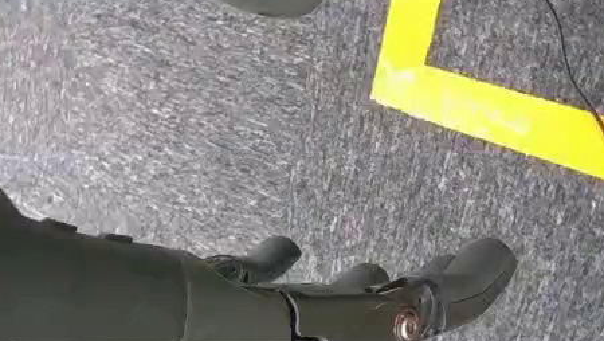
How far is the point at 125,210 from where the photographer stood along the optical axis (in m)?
1.061

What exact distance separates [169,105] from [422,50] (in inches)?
17.49

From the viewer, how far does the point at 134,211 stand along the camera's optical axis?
1044mm

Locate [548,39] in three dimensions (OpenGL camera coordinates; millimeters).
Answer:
(251, 133, -576)

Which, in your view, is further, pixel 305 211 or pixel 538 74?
pixel 305 211

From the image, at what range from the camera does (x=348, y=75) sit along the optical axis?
732 millimetres

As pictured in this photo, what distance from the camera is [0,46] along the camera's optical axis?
1.210 metres

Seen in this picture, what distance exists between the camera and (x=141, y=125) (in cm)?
99.3

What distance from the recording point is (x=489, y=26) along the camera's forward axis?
0.612m

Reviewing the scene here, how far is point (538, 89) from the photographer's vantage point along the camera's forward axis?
58.9 cm

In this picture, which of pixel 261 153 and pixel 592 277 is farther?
pixel 261 153

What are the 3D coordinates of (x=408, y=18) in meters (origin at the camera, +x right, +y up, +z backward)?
(0.123, 0.174, -0.666)

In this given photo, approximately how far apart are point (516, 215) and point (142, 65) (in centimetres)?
63.4

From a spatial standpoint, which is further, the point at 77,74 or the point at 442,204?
the point at 77,74

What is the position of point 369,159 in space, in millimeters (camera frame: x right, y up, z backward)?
(87, 14, -731)

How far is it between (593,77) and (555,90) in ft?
0.130

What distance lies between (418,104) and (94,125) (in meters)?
0.638

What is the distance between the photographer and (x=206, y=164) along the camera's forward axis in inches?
35.97

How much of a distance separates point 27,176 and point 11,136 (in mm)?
89

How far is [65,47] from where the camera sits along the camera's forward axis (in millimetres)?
1082

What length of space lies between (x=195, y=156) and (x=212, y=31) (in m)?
0.192
